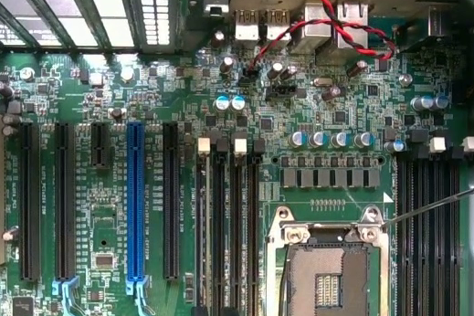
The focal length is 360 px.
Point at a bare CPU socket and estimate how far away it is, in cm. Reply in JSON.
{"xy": [328, 289], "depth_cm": 21.8}
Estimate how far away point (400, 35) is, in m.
0.217
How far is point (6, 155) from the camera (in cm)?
20.9
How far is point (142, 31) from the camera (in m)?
0.185
